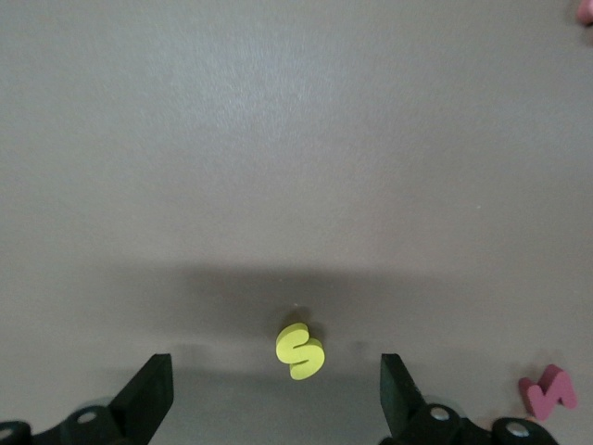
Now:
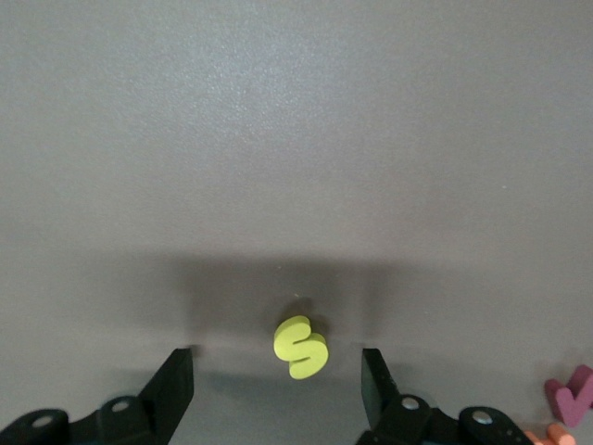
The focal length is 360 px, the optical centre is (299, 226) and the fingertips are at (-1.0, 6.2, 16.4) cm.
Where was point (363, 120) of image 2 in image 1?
[354, 149]
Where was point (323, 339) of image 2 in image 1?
[320, 344]
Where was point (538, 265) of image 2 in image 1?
[511, 276]
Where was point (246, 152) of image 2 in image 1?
[250, 178]
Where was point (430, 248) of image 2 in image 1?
[414, 262]
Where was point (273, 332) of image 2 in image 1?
[275, 338]
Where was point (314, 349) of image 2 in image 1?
[312, 352]
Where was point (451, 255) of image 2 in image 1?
[433, 267]
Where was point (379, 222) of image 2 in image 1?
[369, 238]
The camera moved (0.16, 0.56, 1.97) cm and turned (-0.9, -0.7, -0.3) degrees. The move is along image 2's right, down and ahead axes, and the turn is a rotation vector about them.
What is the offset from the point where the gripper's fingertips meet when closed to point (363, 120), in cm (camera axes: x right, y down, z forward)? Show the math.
In image 1: (354, 149)
Lens distortion: small
Corrected for the turn = (354, 149) rotated by (0.9, 0.7, 0.3) degrees = (359, 143)
Shift in y = 143 − 120 = 23 px
Pixels from centre = 143 − 226 = -83 px
Depth = (focal length × move down − pixels from centre × move ahead) ÷ shift = (360 × 0.56 − (-83) × 1.97) ÷ 23 = (201.6 − (-163.51)) ÷ 23 = 365.11 ÷ 23 = 15.9 cm
Right of the camera = (x − centre x) × depth ÷ focal length = (363 − 299) × 15.9 ÷ 360 = 2.8 cm
Down from the camera = (y − centre y) × depth ÷ focal length = (120 − 226) × 15.9 ÷ 360 = -4.7 cm
From the fingertips = (right, down, depth) − fingertips = (2.8, -4.7, 15.9) − (-1.0, 6.2, 16.4) = (3.8, -10.9, -0.5) cm
Between the fingers? no
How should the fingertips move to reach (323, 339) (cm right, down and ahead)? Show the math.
In image 1: (320, 344)
Lens distortion: small
Corrected for the turn = (320, 344) rotated by (0.9, 0.7, 0.3) degrees = (324, 338)
Shift in x = 324 − 323 = 1 px, too small to triangulate
Depth by eye ≈ 15.8 cm
Right of the camera = (x − centre x) × depth ÷ focal length = (323 − 299) × 15.8 ÷ 360 = 1.1 cm
Down from the camera = (y − centre y) × depth ÷ focal length = (339 − 226) × 15.8 ÷ 360 = 5.0 cm
From the fingertips = (right, down, depth) − fingertips = (1.1, 5.0, 15.8) − (-1.0, 6.2, 16.4) = (2.1, -1.2, -0.6) cm
Between the fingers? maybe
